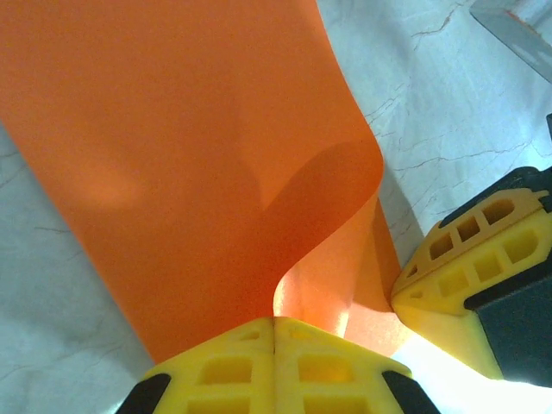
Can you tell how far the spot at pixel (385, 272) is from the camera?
13.5 centimetres
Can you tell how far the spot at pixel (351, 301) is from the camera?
12.8 centimetres
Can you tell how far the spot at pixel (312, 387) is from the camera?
5.9 centimetres
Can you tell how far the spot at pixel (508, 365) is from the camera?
10.6 centimetres
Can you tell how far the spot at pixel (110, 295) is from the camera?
8.7 centimetres
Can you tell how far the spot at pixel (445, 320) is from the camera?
10.9 centimetres
